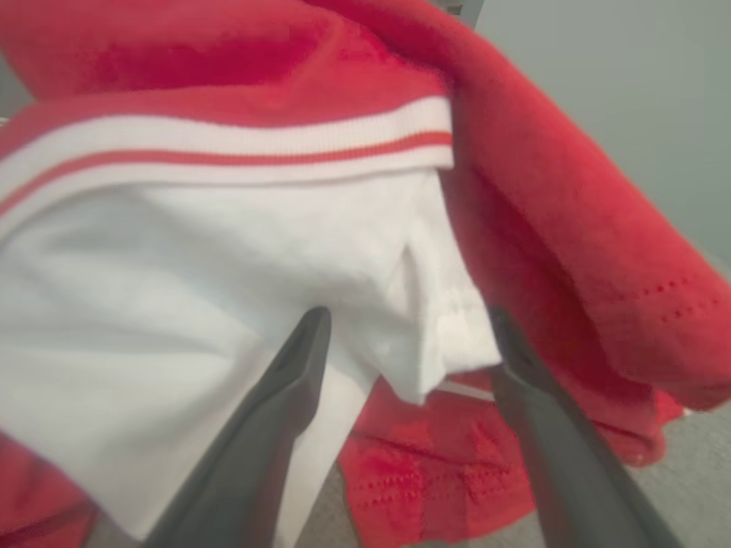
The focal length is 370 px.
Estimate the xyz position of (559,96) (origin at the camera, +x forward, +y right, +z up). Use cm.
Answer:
(48.3, 26.1, 24.1)

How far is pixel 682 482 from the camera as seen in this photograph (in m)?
0.108

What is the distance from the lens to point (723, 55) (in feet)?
1.162

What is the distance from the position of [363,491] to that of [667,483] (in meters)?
0.102

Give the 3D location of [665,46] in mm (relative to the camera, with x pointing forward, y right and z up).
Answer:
(386, 339, 261)

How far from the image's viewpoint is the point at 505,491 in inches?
3.77

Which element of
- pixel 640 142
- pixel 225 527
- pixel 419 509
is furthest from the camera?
pixel 640 142

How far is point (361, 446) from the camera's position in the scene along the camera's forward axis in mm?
101

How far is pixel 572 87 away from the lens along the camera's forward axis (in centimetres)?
46.9

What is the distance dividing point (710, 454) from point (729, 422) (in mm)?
24

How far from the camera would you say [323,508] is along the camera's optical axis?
9.5 cm

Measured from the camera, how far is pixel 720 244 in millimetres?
439

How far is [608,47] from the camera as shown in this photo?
0.423m

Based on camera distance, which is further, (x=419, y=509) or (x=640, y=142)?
(x=640, y=142)

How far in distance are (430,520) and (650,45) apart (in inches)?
21.41

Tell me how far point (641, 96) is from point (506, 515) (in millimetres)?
530

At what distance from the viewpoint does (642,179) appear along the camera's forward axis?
18.34 inches

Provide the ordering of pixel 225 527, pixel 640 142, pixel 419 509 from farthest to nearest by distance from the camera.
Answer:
pixel 640 142, pixel 419 509, pixel 225 527

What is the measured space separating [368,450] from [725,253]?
0.595 m

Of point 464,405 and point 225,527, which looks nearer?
point 225,527

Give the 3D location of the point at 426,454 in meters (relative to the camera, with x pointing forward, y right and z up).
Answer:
(0.099, 0.017, -0.050)

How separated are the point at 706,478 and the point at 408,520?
0.109 m
